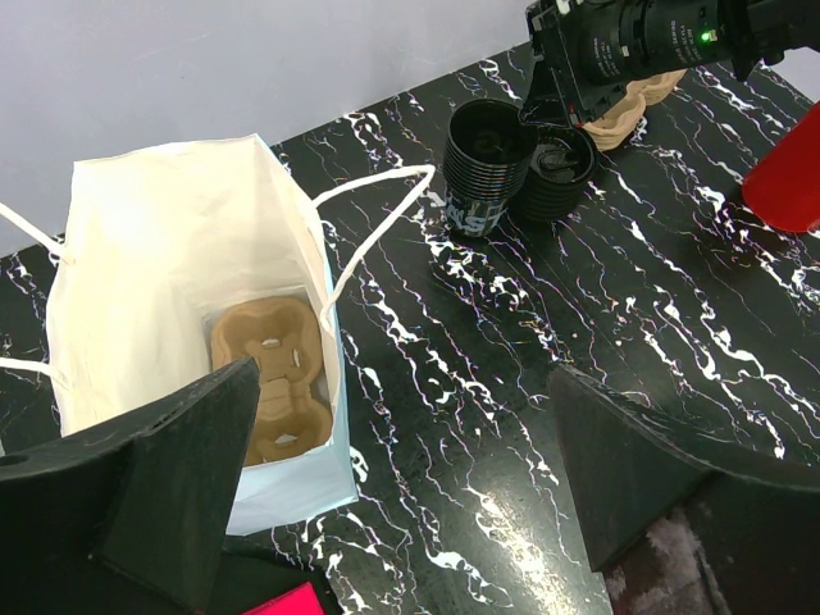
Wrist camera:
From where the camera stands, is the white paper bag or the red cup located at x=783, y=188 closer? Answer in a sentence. Pretty sure it's the white paper bag.
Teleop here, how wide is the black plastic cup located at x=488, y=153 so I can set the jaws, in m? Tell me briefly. Around 0.082 m across.
